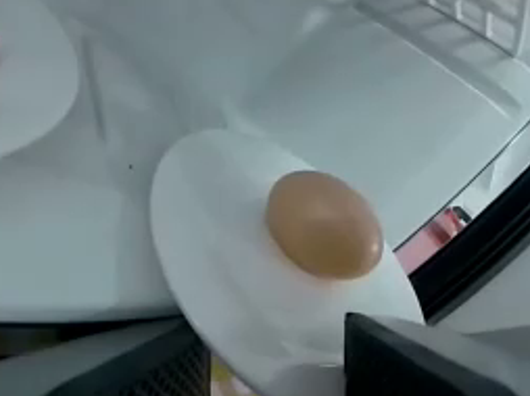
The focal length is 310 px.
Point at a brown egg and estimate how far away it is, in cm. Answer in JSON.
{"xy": [322, 221], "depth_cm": 11.6}
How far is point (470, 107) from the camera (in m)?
0.20
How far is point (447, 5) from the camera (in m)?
0.22
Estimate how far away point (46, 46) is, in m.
0.11
